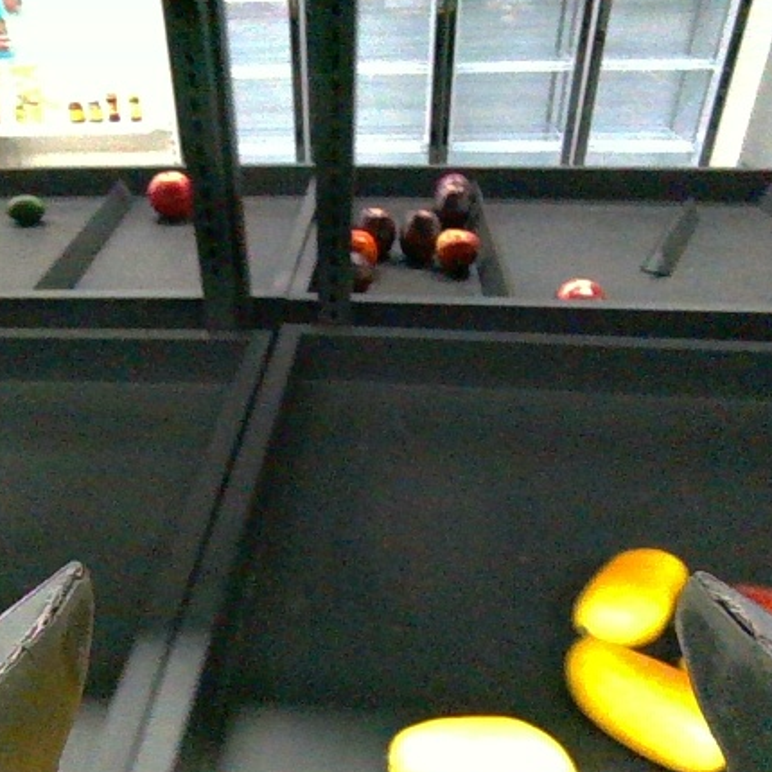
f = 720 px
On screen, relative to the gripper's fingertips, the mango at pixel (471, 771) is lower.
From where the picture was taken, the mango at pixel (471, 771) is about 44.1 cm away.
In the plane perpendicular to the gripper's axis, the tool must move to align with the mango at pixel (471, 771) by 8.2 cm to the right and 33.2 cm down.
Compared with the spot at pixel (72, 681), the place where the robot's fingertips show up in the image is higher.
